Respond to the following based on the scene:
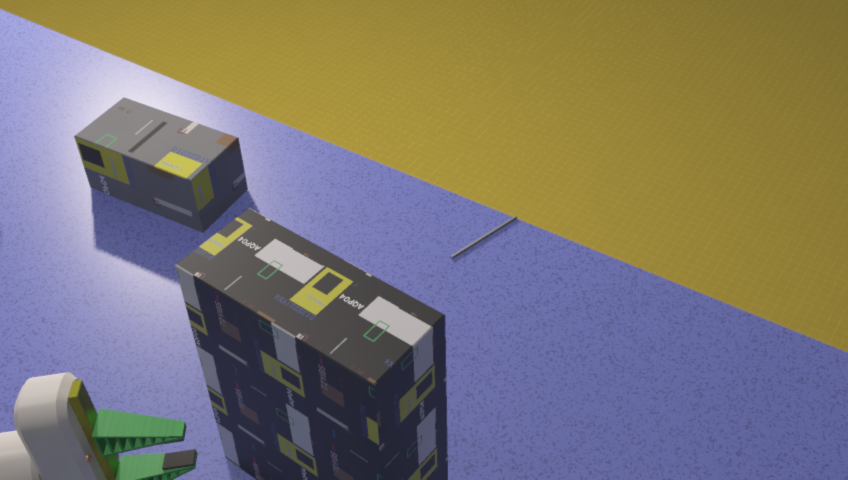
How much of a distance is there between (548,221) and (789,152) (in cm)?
58.8

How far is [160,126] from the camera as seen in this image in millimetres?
999

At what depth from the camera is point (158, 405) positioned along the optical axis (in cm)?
84.1

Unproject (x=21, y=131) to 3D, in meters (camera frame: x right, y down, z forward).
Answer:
(-0.418, -0.113, 1.106)

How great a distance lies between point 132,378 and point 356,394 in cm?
32.3

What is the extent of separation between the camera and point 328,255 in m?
0.663

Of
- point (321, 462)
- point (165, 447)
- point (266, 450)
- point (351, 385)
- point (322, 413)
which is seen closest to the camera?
point (351, 385)

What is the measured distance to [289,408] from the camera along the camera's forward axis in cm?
67.7

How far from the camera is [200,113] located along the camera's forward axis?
1.121 metres

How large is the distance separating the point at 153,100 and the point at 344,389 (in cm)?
62.7

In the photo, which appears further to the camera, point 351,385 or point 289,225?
point 289,225

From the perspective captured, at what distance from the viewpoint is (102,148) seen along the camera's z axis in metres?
0.981

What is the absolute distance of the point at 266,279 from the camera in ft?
2.130

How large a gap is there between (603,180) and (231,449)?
1.627 m

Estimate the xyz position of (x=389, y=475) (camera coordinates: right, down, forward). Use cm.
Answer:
(-2.1, 14.5, 65.7)

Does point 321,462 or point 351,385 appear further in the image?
point 321,462

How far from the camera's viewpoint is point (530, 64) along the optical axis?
103.20 inches
